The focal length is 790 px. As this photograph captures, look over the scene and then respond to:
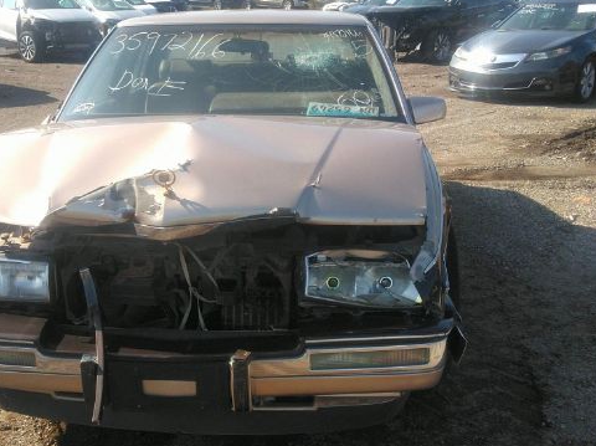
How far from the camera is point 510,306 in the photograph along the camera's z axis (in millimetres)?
4798

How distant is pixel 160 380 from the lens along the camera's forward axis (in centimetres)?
260

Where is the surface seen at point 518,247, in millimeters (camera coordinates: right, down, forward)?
(1575, 184, 5855)

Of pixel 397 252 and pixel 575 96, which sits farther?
pixel 575 96

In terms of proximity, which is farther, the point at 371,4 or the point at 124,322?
the point at 371,4

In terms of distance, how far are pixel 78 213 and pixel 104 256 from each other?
0.33 metres

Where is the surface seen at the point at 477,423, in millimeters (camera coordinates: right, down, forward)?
(780, 876, 3501)

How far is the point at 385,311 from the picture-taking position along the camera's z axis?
9.16 feet

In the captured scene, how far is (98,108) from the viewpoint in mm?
4181

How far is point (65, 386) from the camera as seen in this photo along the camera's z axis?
2.68 meters

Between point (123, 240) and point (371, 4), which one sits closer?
point (123, 240)

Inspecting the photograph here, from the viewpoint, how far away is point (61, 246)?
2791 mm

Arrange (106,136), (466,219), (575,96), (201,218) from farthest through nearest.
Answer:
(575,96) → (466,219) → (106,136) → (201,218)

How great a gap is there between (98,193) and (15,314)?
1.91 ft

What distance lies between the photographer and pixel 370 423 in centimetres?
291

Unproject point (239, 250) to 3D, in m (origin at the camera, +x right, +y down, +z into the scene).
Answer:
(-0.21, 0.10, 2.84)

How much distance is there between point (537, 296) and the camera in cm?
497

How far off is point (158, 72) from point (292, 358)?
2298 millimetres

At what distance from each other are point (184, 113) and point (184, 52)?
0.56m

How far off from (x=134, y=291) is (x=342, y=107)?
5.60 feet

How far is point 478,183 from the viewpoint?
25.5 feet

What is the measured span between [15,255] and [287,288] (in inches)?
39.2

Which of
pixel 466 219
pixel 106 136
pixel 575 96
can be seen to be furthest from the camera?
pixel 575 96
